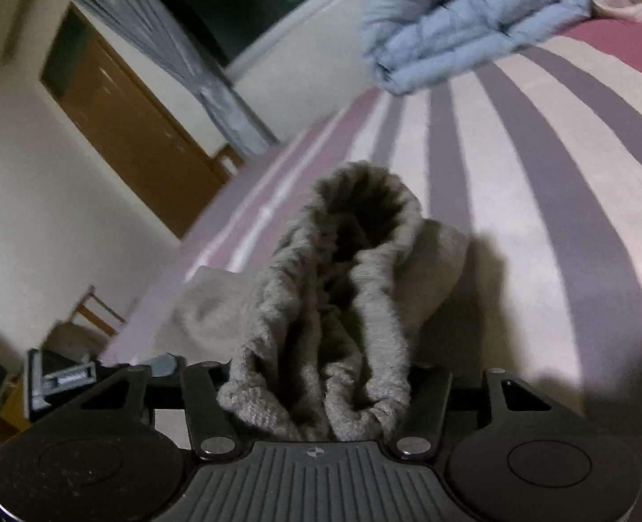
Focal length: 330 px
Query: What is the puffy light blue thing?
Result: A folded quilt
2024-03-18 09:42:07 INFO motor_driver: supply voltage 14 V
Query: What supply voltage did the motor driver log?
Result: The motor driver logged a supply voltage of 14 V.
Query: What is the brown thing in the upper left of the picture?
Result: A door
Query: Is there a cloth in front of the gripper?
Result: Yes, a grey cloth is bunched up in front of the gripper.
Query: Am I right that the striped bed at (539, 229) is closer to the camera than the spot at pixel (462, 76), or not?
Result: Yes
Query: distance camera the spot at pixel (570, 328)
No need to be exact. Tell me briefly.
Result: 13 cm, roughly.
